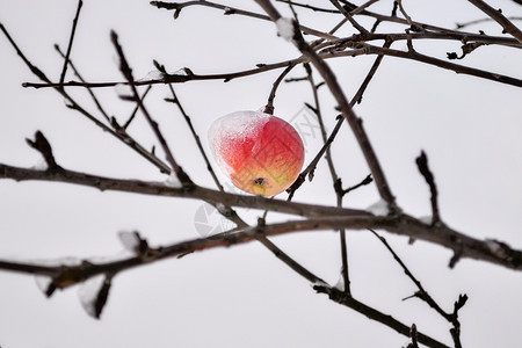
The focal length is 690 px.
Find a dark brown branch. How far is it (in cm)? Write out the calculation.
Pixel: (342, 109)
Edges: (261, 0), (393, 207)
Size in the image = √((393 - 261)² + (207 - 0)²) = 246 px
Real size ≈ 17.1 cm
Distance from the camera = focal length · real size / size in the image = 690 · 17.1 / 246 = 48.0 cm
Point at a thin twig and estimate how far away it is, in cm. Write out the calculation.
Pixel: (146, 114)
Edges: (110, 34), (187, 186)
Size in the image = √((187 - 110)² + (186 - 34)²) = 170 px
Real size ≈ 11.8 cm
Distance from the camera = focal length · real size / size in the image = 690 · 11.8 / 170 = 47.9 cm
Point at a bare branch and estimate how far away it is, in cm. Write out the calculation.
Pixel: (430, 183)
Edges: (421, 151), (439, 222)
Size in the image = √((439 - 421)² + (222 - 151)²) = 73 px
Real size ≈ 5.2 cm
Distance from the camera = focal length · real size / size in the image = 690 · 5.2 / 73 = 49.2 cm
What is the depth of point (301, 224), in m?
0.434
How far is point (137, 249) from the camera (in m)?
0.414
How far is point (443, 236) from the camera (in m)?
0.468
